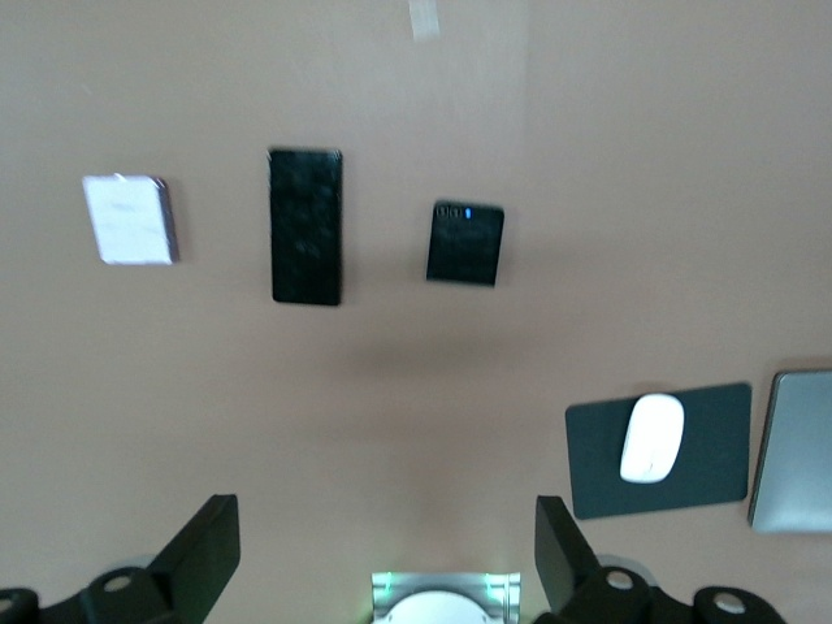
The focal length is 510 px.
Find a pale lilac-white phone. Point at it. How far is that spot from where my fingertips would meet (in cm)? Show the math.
Where the fingertips would meet: pixel (388, 508), depth: about 16.4 cm
Pale lilac-white phone: pixel (128, 219), depth: about 50.3 cm
Ahead = object depth - fingertip depth = 50.3 - 16.4 = 33.9 cm
Right of the fingertips: about -28.3 cm
Down from the fingertips: about -16.1 cm
Total distance = sqrt(ahead^2 + right^2 + down^2) = sqrt(33.9^2 + (-28.3)^2 + (-16.1)^2) = 47.0 cm
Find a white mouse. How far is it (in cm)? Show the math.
Position in the image: (651, 437)
Edge pixels: (627, 433), (680, 445)
Apparent size = sqrt((680 - 627)^2 + (445 - 433)^2) = 54 px
Real size: about 6.1 cm
Distance = focal length * real size / apparent size = 510 * 6.1 / 54 = 57.6 cm
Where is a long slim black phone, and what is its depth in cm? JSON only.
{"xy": [306, 226], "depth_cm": 50.1}
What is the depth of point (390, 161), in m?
0.49
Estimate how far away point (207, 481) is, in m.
0.61
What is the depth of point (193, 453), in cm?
60.3
